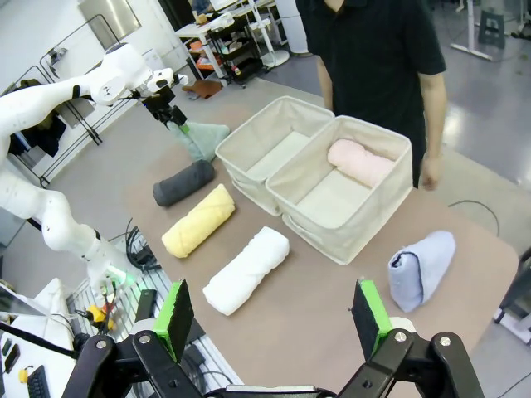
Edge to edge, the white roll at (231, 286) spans 3 in.
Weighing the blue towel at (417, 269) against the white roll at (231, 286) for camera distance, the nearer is the blue towel.
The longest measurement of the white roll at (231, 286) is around 8 in.
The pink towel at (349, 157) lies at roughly 28 in from the camera.
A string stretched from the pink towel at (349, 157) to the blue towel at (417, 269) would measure 14 in.
